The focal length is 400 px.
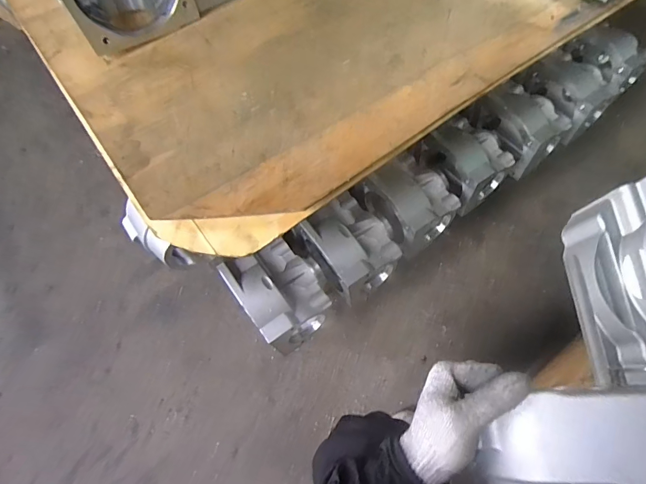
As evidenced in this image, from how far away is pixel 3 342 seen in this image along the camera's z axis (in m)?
1.008

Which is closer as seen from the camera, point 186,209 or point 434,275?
point 186,209

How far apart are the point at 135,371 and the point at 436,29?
0.958 metres

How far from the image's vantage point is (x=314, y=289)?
723 millimetres

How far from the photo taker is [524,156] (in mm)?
822

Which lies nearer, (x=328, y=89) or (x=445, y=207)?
(x=328, y=89)

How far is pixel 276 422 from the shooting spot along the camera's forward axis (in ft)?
2.892

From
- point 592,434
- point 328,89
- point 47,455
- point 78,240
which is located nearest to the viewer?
point 592,434

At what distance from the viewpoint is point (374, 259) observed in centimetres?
71.4

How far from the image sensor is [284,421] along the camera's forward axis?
0.879 meters

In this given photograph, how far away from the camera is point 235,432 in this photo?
0.884 m

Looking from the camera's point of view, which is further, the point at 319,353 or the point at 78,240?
the point at 78,240

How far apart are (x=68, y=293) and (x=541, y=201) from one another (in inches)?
50.87

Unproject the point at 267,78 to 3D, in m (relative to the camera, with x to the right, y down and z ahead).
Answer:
(-0.084, -0.255, 0.635)

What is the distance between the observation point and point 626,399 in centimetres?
27.4

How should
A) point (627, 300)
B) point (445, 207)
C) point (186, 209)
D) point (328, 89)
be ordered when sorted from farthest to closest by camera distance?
point (445, 207)
point (328, 89)
point (186, 209)
point (627, 300)

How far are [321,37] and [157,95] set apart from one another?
27.7 cm

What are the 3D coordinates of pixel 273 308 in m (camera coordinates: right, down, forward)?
(-0.083, 0.113, 0.678)

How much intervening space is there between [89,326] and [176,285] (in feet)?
0.761

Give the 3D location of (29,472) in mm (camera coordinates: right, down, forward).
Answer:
(-629, 499, 892)

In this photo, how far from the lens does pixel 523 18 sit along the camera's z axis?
652 millimetres

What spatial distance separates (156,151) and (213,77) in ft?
0.513

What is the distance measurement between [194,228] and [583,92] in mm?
840
